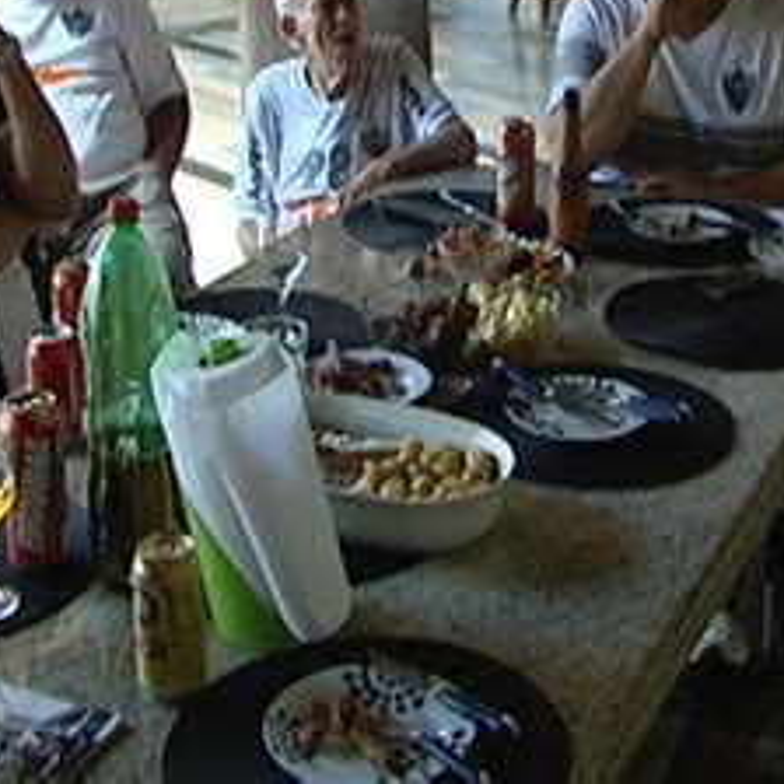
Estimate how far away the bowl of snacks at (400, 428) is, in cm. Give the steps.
Edge pixels: (328, 486), (509, 485)
Physical size ≈ 16.4 cm
Apparent size = √((509 − 328)² + (486 − 485)²) = 181 px
Focal length ≈ 1890 px
Depth = focal length × physical size ÷ apparent size = 1890 × 16.4 ÷ 181 = 171.2 cm
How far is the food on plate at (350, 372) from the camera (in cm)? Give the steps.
Edge pixels: (307, 372), (403, 388)
Physical size ≈ 10.3 cm
Apparent size = √((403 − 307)² + (388 − 372)²) = 97 px
Depth = focal length × physical size ÷ apparent size = 1890 × 10.3 ÷ 97 = 200.7 cm
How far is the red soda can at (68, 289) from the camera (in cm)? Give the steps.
Edge pixels: (72, 257), (60, 326)
Physical size ≈ 7.3 cm
Apparent size = √((72 − 60)² + (326 − 257)²) = 70 px
Depth = focal length × physical size ÷ apparent size = 1890 × 7.3 ÷ 70 = 197.1 cm
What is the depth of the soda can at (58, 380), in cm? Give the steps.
Edge pixels: (65, 327), (65, 446)
Physical size ≈ 11.3 cm
Apparent size = 446 − 327 = 119 px
Depth = focal length × physical size ÷ apparent size = 1890 × 11.3 ÷ 119 = 179.5 cm
